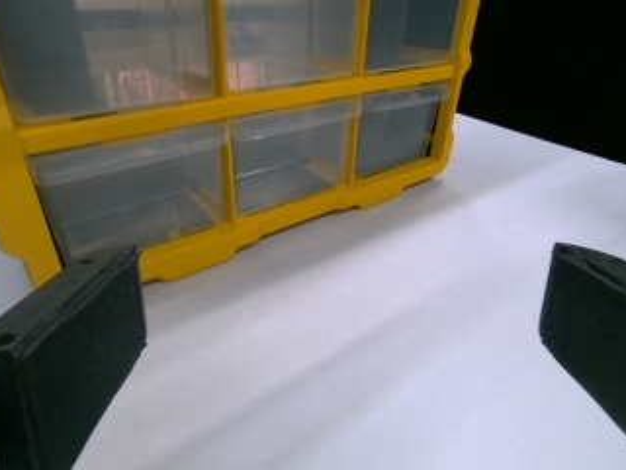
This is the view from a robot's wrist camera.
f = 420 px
line length the cabinet @ (206, 155) to pixel (306, 410): 173 millimeters
closer to camera (pixel (300, 20) vs pixel (65, 275)): Pixel (65, 275)
range to the cabinet @ (206, 155): 284 millimeters
range to pixel (382, 106): 358 millimeters
sensor-to-pixel (94, 200) distance: 252 millimeters
distant one of pixel (204, 206), pixel (306, 410): Pixel (204, 206)
